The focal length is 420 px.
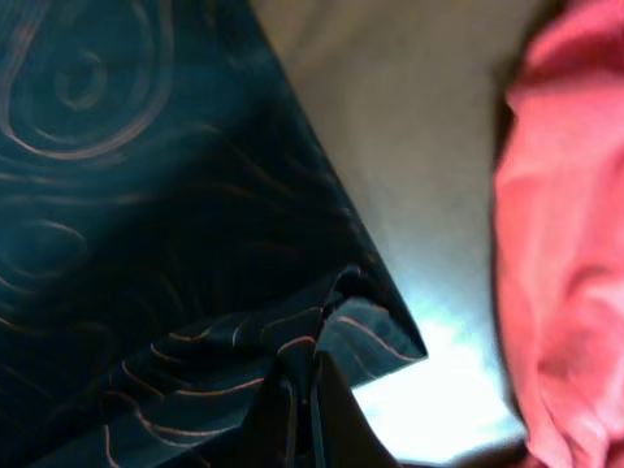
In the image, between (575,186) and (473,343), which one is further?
(473,343)

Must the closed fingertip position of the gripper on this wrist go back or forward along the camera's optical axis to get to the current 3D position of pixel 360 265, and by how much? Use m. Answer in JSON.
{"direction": "forward", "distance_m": 0.111}

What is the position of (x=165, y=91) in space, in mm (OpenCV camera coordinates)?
(-66, -64, 187)

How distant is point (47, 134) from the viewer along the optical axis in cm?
19.4

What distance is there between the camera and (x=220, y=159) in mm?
196

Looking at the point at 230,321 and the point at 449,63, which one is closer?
the point at 449,63

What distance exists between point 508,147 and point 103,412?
0.24 metres

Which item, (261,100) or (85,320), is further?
(85,320)

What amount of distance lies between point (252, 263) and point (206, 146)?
6.0cm

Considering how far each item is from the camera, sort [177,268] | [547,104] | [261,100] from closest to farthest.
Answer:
1. [547,104]
2. [261,100]
3. [177,268]

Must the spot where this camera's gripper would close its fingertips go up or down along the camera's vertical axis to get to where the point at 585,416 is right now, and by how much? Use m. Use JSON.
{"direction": "down", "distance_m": 0.054}

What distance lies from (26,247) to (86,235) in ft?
0.11

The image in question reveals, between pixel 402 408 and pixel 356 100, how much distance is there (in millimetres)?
162

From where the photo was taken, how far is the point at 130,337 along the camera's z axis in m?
0.22

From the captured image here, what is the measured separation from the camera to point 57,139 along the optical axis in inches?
7.66

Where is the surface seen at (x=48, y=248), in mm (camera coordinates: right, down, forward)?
(-133, 8, 209)

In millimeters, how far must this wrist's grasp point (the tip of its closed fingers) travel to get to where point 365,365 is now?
132

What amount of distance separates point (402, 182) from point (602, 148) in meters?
0.08

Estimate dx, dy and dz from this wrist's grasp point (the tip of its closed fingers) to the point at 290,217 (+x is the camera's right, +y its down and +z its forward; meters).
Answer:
(-0.008, -0.042, 0.106)

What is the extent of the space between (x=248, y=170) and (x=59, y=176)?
0.302 ft

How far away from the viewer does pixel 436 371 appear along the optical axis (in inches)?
8.79

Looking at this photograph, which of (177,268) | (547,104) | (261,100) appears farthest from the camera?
(177,268)

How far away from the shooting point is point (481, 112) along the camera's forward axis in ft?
0.61

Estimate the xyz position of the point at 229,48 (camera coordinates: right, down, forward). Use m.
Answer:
(-0.036, -0.080, 0.181)

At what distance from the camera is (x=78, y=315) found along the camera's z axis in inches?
8.58

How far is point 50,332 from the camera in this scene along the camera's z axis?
0.724 ft

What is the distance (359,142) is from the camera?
0.19 m
